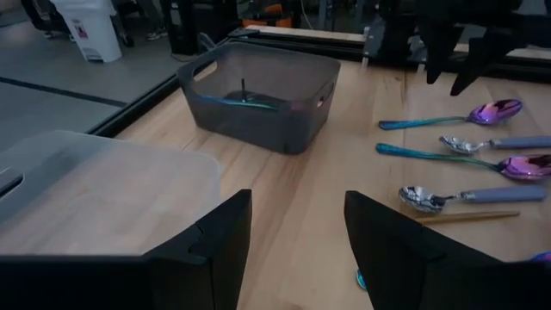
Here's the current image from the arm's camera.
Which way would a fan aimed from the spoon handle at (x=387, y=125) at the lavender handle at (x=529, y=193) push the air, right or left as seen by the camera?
right
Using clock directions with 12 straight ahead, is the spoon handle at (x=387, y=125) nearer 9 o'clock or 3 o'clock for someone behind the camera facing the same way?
3 o'clock
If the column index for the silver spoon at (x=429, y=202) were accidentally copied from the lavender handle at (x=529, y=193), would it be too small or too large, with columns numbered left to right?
too large
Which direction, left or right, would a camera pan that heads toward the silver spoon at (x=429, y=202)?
right
